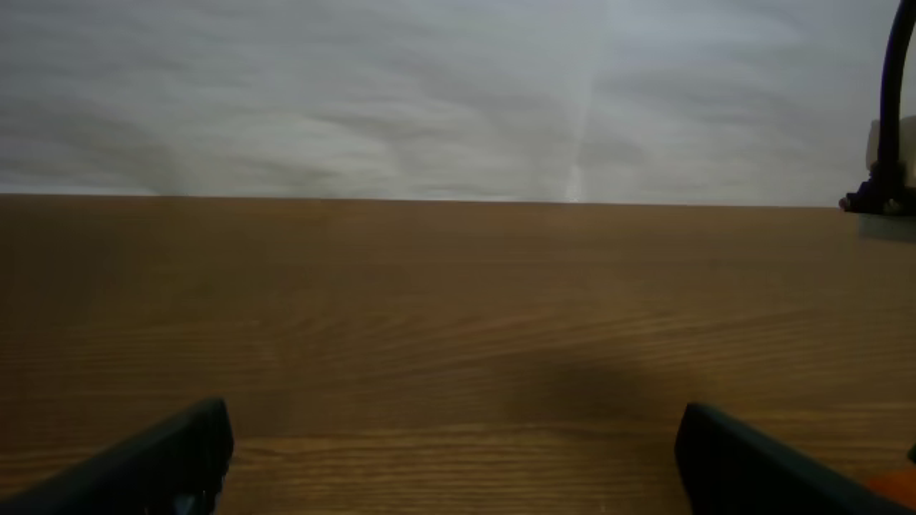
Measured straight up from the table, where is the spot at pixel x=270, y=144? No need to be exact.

7 cm

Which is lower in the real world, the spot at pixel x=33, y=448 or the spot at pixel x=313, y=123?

the spot at pixel x=33, y=448

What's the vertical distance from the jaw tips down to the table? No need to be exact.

17 cm

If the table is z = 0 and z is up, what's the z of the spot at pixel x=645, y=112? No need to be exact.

13 cm

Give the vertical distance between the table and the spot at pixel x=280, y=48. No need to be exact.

18 cm

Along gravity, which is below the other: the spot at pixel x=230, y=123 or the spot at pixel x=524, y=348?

the spot at pixel x=524, y=348

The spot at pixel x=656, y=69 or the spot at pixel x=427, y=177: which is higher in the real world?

the spot at pixel x=656, y=69

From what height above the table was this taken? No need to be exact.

25 cm

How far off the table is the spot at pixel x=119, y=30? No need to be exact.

19 cm

